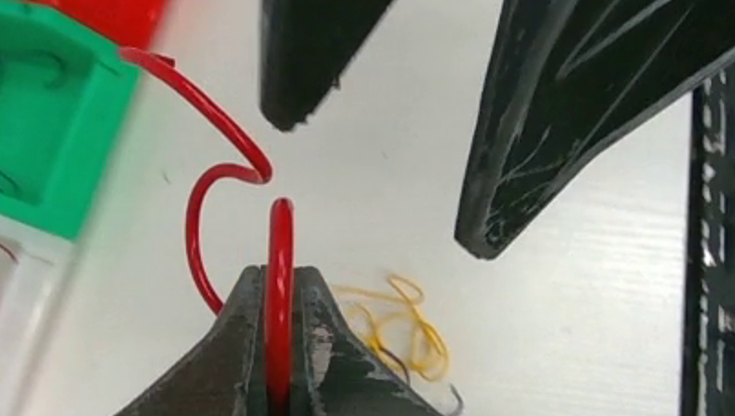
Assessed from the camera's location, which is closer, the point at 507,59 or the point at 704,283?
the point at 507,59

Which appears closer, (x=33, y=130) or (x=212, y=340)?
(x=212, y=340)

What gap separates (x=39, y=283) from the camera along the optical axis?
1.442 feet

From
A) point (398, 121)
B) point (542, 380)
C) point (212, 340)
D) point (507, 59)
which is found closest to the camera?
point (212, 340)

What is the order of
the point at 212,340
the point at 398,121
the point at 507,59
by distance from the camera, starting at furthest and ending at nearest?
the point at 398,121 → the point at 507,59 → the point at 212,340

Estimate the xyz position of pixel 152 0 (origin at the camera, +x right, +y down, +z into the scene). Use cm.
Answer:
(-13.6, -13.0, 48.2)

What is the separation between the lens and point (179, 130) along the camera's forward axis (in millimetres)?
496

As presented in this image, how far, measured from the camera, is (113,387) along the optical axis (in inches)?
17.94

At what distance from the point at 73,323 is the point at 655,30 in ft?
1.338

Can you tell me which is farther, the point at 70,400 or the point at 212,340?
the point at 70,400

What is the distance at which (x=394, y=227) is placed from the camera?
467mm

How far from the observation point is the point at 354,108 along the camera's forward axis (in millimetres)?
489

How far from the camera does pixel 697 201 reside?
458 millimetres

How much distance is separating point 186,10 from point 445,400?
29.9 cm

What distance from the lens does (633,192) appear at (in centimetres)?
46.2

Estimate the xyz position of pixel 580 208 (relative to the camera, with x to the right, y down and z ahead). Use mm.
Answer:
(120, 0, 462)

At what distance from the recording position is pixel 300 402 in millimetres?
85

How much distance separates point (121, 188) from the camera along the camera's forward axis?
0.489 meters

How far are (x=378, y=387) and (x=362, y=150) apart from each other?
0.396 metres

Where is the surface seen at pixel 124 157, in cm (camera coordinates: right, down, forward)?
(-15.7, -3.2, 49.4)

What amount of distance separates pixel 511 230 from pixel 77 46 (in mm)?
381

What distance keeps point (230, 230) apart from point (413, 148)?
0.396 feet

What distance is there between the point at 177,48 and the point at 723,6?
41.4 cm
